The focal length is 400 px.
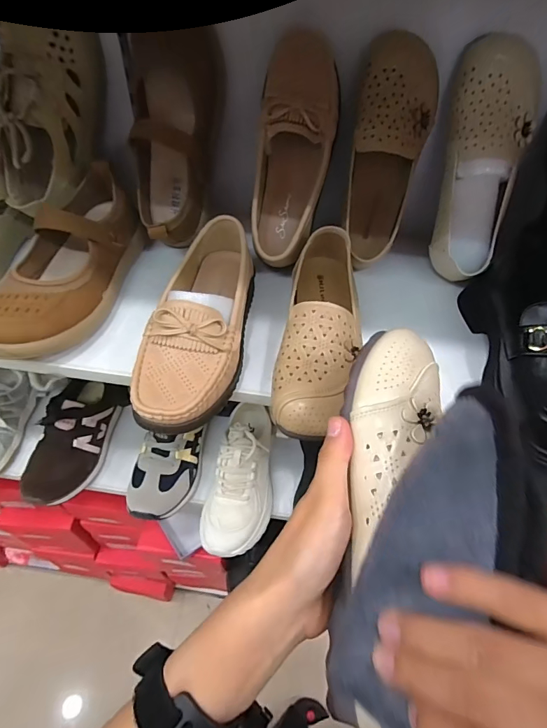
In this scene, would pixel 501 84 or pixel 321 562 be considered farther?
pixel 501 84

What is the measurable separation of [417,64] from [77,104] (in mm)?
358

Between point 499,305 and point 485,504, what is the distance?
12.26 inches

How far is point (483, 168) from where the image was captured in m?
0.41

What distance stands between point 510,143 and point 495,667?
1.490 feet

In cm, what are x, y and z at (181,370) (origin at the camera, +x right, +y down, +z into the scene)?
(-7.8, 0.6, 34.0)

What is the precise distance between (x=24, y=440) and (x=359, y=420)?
2.128 ft

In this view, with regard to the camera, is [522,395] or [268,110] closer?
[522,395]

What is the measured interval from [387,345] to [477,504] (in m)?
0.12

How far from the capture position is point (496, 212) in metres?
0.44

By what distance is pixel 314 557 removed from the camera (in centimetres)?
20.6

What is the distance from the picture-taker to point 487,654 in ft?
0.50

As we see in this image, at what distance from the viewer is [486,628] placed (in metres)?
0.16

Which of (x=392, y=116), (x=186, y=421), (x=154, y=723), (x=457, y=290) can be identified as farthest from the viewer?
(x=457, y=290)

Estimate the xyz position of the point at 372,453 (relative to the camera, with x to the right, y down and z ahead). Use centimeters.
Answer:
(5.7, 5.1, 22.9)

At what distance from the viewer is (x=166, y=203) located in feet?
1.58

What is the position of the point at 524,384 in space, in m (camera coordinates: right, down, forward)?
(0.224, 0.018, 0.355)

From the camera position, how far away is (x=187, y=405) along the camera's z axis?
12.61 inches

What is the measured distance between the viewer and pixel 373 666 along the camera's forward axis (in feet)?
0.59

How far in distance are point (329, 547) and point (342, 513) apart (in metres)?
0.02

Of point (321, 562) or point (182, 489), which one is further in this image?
point (182, 489)

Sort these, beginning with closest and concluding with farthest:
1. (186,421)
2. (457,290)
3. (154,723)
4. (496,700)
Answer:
(496,700) → (154,723) → (186,421) → (457,290)

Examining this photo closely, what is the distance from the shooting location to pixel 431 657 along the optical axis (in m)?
0.16
